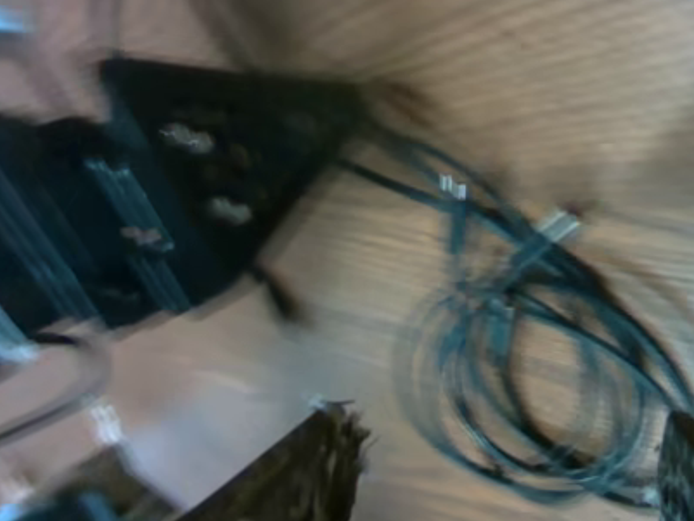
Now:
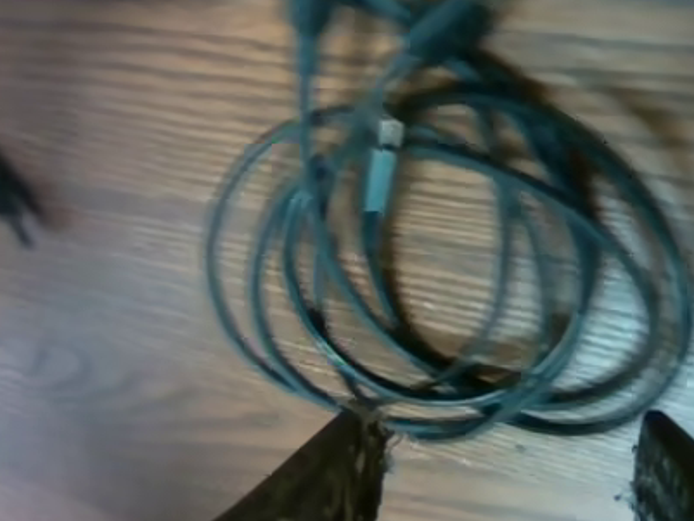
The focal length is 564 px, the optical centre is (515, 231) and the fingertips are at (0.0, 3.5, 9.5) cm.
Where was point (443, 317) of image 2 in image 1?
[549, 415]
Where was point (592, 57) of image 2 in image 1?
[635, 264]
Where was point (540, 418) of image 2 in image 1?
[622, 495]
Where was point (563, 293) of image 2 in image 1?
[625, 407]
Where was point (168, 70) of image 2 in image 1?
[379, 244]
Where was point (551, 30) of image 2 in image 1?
[609, 245]
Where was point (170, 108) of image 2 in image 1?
[379, 266]
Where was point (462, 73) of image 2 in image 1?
[552, 271]
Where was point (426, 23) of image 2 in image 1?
[524, 247]
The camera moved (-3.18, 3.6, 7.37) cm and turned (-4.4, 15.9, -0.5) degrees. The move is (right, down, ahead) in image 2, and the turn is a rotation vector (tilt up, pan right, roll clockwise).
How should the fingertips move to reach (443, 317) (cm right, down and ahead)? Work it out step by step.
Match in image 1: (549, 415)
Lens distortion: small
With the camera's turn undone = (549, 415) rotated by (4.4, -15.9, 0.5) degrees = (390, 371)
Shift in y = 371 − 317 = 54 px
Pixels from centre = 371 − 231 = 140 px
Depth = (focal length × move down − pixels from centre × move ahead) / shift = (564 × 3.6 − 140 × 7.37) / 54 = (2030.4 − 1031.8) / 54 = 998.6 / 54 = 18.5 cm
Right of the camera = (x − centre x) × depth / focal length = (443 − 515) × 18.5 / 564 = -2.4 cm
Down from the camera = (y − centre y) × depth / focal length = (317 − 231) × 18.5 / 564 = 2.8 cm
From the fingertips = (right, down, depth) − fingertips = (-2.4, 2.8, 18.5) − (0.0, 3.5, 9.5) = (-2.4, -0.7, 9.0) cm
Would the fingertips close on that exact spot? no
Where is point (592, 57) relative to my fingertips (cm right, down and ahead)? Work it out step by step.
Match in image 1: (635, 264)
Lens distortion: small
With the camera's turn undone = (635, 264) rotated by (4.4, -15.9, 0.5) degrees = (476, 220)
Shift in y = 220 − 57 = 163 px
Pixels from centre = 220 − 231 = -11 px
Depth = (focal length × move down − pixels from centre × move ahead) / shift = (564 × 3.6 − (-11) × 7.37) / 163 = (2030.4 − (-81.07)) / 163 = 2111.47 / 163 = 13.0 cm
Right of the camera = (x − centre x) × depth / focal length = (592 − 515) × 13.0 / 564 = 1.8 cm
Down from the camera = (y − centre y) × depth / focal length = (57 − 231) × 13.0 / 564 = -4.0 cm
From the fingertips = (right, down, depth) − fingertips = (1.8, -4.0, 13.0) − (0.0, 3.5, 9.5) = (1.8, -7.5, 3.5) cm
Would the fingertips close on that exact spot? no
